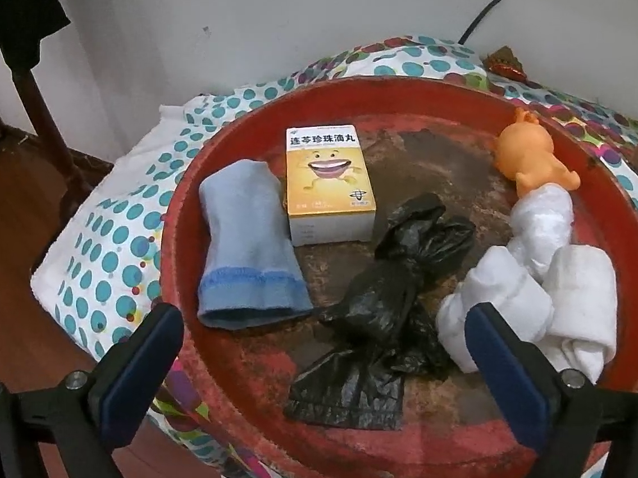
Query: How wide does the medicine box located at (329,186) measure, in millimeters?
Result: 51 mm.
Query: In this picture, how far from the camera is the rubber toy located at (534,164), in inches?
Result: 8.2 in.
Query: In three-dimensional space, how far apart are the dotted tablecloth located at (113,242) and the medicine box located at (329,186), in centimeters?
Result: 28.5 cm.
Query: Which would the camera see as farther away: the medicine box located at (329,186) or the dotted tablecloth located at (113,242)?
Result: The dotted tablecloth.
